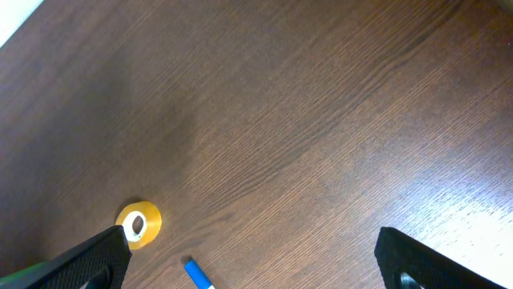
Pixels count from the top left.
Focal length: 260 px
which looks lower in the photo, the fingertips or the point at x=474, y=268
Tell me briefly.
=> The point at x=474, y=268 is lower in the photo.
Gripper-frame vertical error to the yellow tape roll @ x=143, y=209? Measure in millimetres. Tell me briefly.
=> Go 136 millimetres down.
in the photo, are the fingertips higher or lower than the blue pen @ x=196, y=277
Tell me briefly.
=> In the photo, the fingertips appear higher than the blue pen @ x=196, y=277.
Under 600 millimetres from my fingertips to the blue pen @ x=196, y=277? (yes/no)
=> yes
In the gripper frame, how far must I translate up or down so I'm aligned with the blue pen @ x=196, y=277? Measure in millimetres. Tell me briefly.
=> The gripper should go 202 millimetres down.
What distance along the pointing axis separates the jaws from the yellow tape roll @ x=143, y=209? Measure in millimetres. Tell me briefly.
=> Still 185 millimetres.
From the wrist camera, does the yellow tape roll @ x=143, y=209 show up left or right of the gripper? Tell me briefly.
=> I'm going with left.
